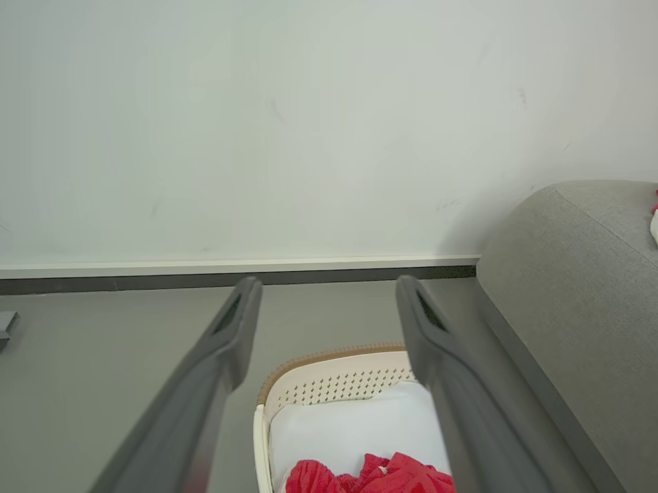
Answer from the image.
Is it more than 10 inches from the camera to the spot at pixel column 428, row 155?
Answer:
yes
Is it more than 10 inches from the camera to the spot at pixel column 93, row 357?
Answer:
yes
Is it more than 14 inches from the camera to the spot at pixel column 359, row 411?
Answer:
yes
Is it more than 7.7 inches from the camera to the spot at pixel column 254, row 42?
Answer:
yes
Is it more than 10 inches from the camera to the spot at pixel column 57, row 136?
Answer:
yes
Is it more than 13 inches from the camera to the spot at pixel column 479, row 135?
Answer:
yes
